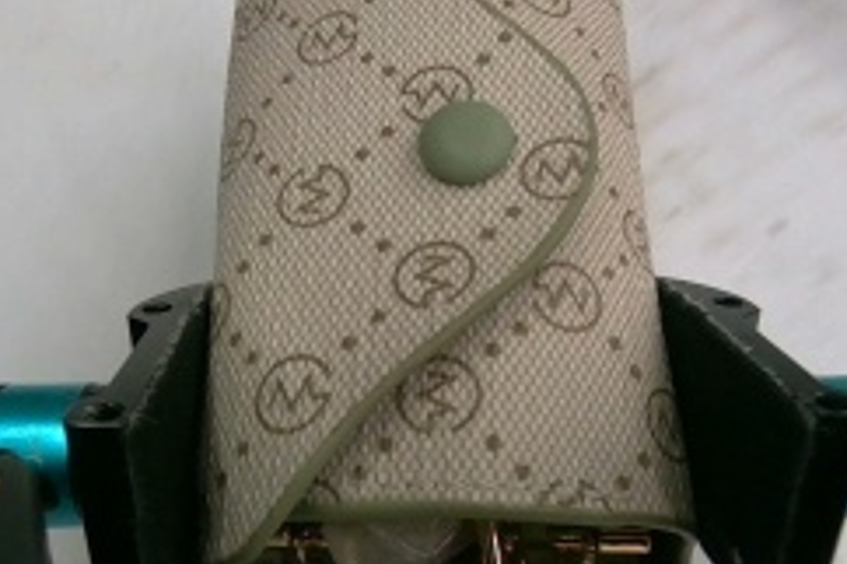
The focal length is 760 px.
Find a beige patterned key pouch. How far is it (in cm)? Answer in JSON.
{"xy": [449, 474], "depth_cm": 8.4}
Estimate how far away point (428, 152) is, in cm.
9.4
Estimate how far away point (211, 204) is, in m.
0.154
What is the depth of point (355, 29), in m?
0.103
